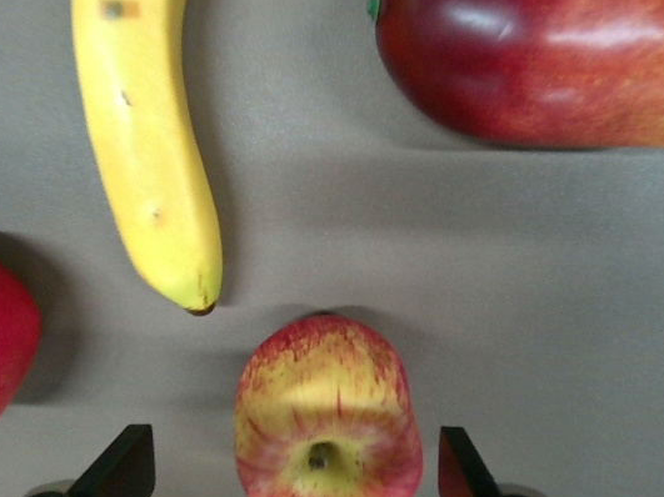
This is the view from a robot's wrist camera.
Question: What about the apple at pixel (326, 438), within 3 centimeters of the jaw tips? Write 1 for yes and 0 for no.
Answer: 1

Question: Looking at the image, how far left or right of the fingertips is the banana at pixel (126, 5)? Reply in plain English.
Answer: The sideways correction needed to align the end effector with the banana at pixel (126, 5) is 5.3 centimeters left.

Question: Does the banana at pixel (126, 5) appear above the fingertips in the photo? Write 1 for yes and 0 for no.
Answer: 1.

